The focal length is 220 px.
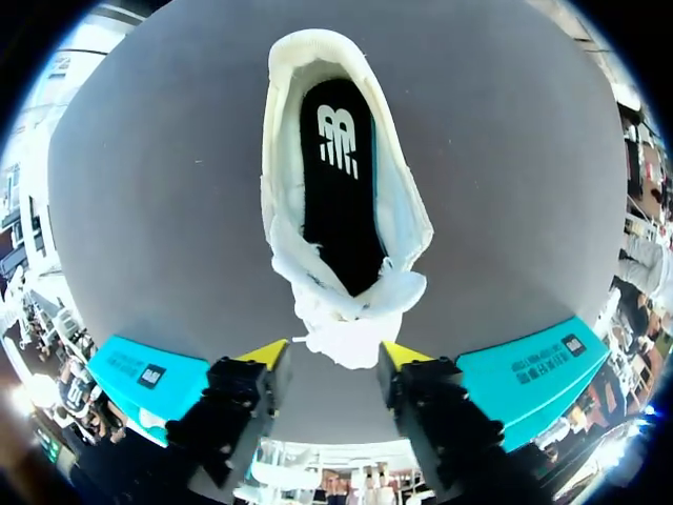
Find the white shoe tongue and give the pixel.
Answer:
[341,332]

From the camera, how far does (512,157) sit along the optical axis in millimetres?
175

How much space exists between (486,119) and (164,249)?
0.42 meters

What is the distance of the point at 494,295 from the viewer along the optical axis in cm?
23.9

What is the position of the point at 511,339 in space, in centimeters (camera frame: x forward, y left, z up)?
(27.0, -30.1, -13.9)

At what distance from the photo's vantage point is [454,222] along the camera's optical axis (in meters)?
0.21

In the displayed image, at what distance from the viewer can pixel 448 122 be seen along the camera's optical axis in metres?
0.17

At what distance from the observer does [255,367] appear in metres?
0.08

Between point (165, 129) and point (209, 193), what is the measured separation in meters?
0.11

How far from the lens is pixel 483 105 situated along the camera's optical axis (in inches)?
6.19

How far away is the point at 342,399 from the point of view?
32.1 centimetres

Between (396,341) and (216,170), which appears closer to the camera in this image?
(216,170)

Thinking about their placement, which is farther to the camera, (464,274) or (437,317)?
(437,317)

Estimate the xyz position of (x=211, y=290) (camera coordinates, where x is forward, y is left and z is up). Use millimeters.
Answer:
(251, 156, -43)

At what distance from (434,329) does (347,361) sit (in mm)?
134

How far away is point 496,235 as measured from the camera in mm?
210

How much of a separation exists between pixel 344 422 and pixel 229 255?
380mm

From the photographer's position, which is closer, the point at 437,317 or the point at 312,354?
the point at 437,317
